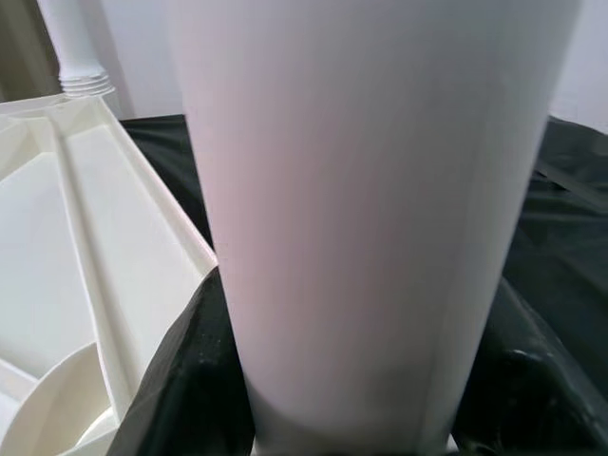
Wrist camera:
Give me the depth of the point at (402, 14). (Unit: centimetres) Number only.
3.9
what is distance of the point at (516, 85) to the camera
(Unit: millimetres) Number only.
44
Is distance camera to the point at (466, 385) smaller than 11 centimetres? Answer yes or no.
Yes
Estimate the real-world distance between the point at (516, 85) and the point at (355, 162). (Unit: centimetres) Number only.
2.0
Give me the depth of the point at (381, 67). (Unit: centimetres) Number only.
4.2
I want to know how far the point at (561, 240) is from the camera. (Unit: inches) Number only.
9.8
